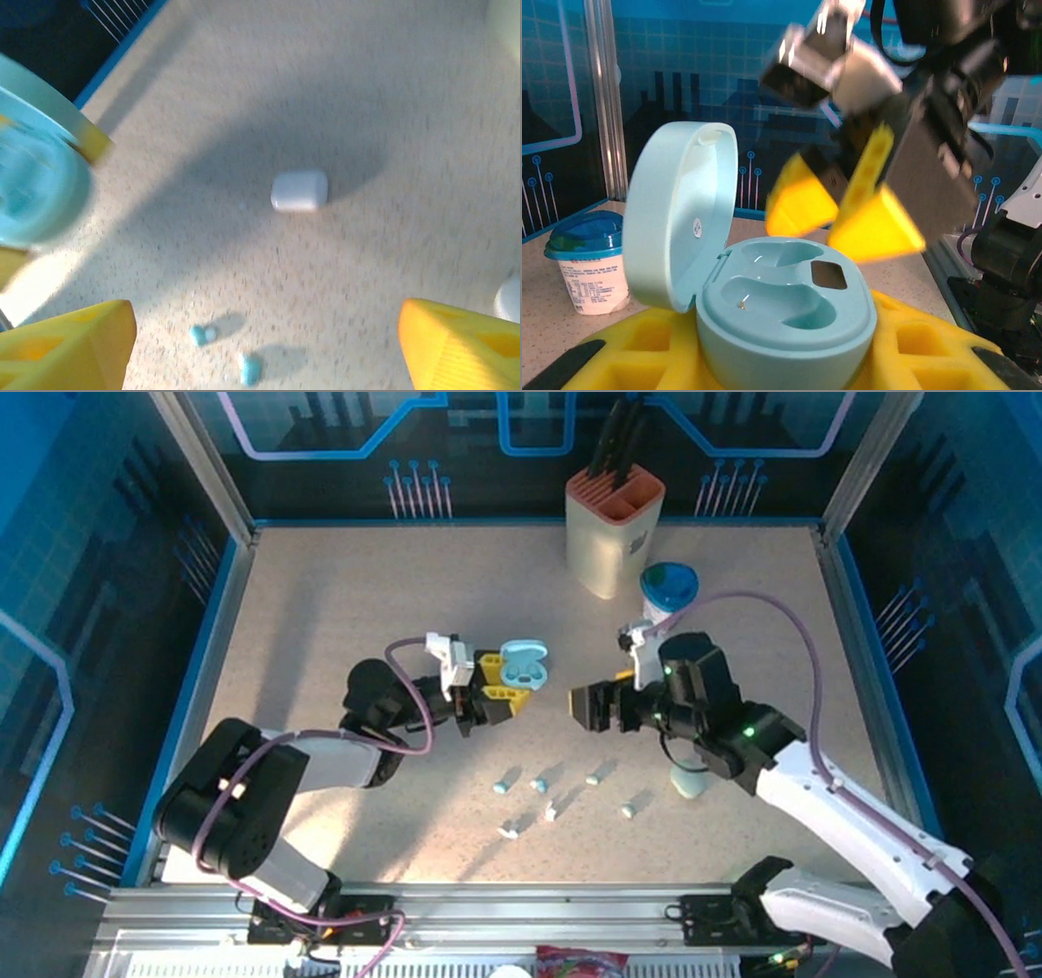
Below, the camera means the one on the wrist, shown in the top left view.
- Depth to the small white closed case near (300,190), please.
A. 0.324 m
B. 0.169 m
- A.
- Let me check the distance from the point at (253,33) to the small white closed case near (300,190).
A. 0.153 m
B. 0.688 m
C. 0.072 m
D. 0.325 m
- D.
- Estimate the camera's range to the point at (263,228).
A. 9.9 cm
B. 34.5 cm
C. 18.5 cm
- B.
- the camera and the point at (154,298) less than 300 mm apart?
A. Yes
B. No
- B.
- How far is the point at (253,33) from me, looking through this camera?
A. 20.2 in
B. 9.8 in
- A.
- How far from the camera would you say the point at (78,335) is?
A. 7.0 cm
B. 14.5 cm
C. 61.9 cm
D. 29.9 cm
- A.
